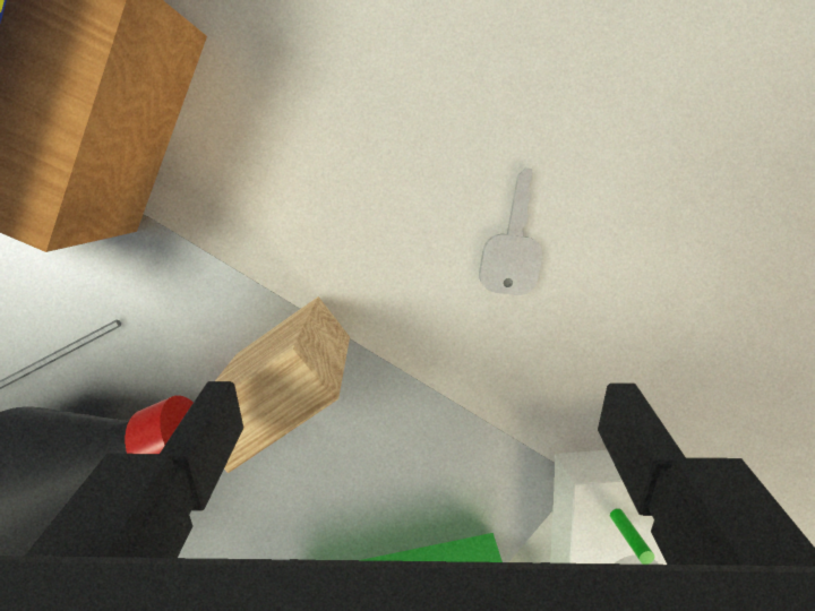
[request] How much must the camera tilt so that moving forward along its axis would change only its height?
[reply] Approximately 16 degrees
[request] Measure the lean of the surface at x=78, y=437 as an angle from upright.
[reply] Approximately 17 degrees
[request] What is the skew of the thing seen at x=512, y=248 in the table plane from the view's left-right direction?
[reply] Approximately 83 degrees
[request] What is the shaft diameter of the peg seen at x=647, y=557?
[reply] Approximately 0.6 centimetres
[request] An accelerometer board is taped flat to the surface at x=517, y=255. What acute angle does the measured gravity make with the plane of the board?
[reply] Approximately 90 degrees
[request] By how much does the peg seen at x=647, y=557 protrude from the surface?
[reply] Approximately 2.4 centimetres
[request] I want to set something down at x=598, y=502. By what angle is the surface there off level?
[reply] Approximately 0 degrees
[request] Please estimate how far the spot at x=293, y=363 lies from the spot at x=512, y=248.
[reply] Approximately 10.0 centimetres
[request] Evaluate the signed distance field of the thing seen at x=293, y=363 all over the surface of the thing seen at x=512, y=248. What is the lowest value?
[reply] Approximately 5.9 centimetres
